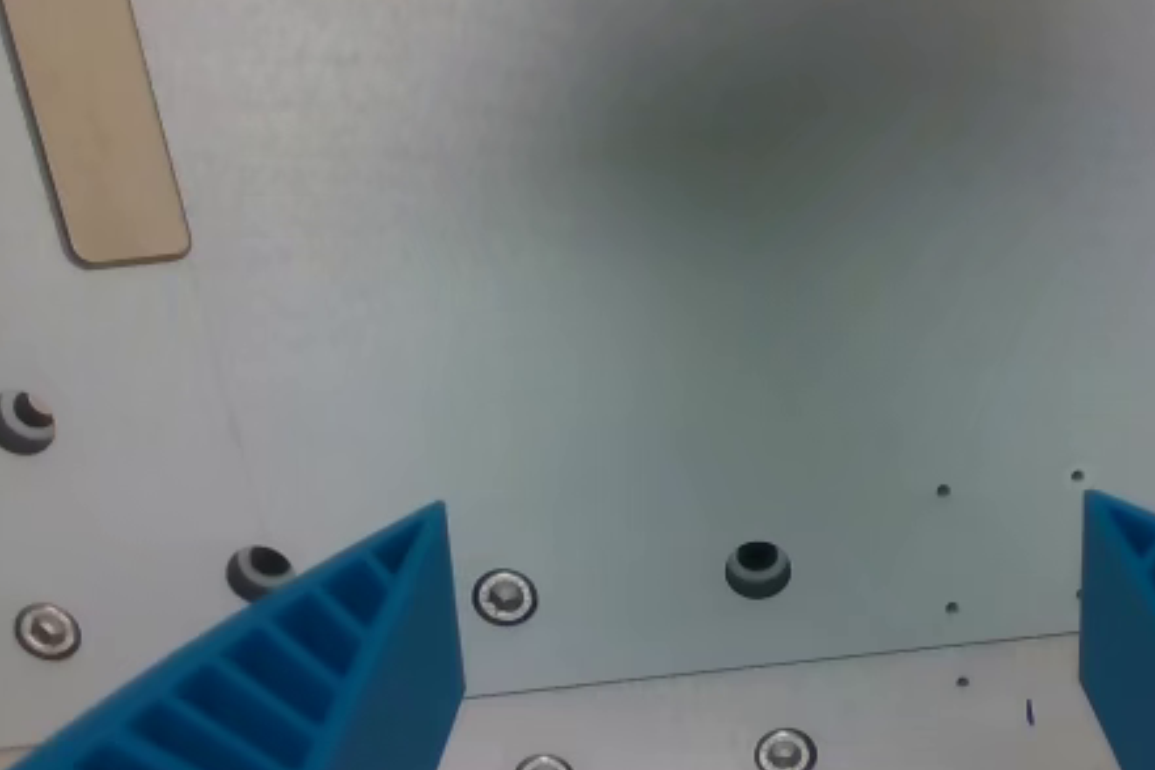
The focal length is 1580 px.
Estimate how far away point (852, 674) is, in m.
0.444
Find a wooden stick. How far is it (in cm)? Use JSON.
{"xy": [69, 14], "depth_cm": 37.3}
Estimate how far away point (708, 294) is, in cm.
40.1
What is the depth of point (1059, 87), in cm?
38.3
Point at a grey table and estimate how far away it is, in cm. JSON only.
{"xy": [692, 250], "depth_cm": 39.6}
